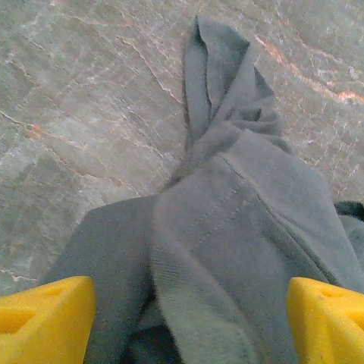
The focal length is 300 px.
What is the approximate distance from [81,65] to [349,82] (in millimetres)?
238

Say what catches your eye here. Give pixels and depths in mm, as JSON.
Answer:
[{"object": "shirt", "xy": [248, 205], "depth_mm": 115}]

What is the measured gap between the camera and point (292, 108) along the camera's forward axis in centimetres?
25.3

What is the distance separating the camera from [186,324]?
0.350 ft

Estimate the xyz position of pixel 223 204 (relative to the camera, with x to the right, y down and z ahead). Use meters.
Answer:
(0.016, 0.009, 0.115)

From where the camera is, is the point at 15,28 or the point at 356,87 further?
the point at 356,87

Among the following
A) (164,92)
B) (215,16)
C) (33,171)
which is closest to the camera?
(33,171)

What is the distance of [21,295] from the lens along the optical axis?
0.256 ft

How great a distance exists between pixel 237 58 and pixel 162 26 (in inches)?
2.72

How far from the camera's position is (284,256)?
11.3 centimetres

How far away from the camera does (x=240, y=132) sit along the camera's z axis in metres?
0.191

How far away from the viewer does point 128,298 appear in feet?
0.418

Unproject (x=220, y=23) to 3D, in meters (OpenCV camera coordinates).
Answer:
(0.033, -0.132, 0.244)

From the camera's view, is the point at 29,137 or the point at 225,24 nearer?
the point at 29,137

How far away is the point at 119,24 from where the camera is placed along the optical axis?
0.238 m

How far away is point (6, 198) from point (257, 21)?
0.251 meters

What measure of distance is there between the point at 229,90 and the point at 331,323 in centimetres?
18.5

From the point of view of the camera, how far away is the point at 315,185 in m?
0.136
